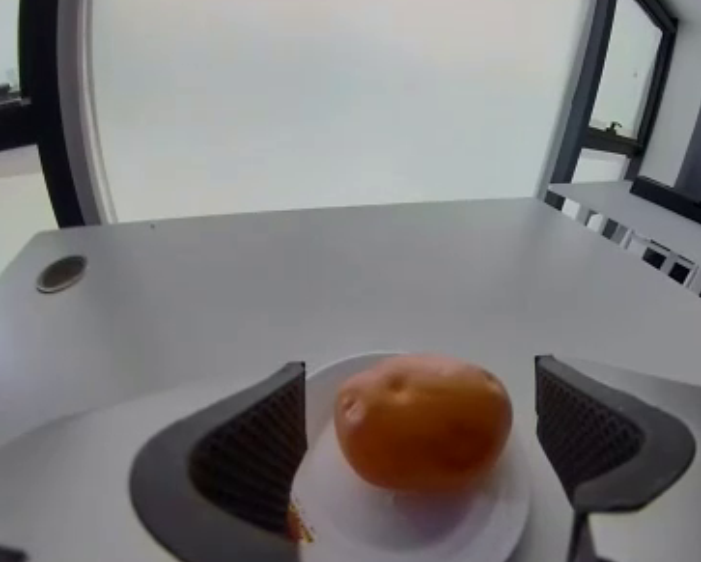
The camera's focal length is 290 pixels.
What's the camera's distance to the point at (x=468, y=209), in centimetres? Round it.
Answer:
about 52 centimetres
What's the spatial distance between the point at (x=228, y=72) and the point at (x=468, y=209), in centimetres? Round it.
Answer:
about 60 centimetres
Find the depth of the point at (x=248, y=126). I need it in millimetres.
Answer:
about 630 millimetres
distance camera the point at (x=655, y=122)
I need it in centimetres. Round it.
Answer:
about 93 centimetres
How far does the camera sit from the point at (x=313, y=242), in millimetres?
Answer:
about 420 millimetres
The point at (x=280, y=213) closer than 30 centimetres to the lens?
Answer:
nope
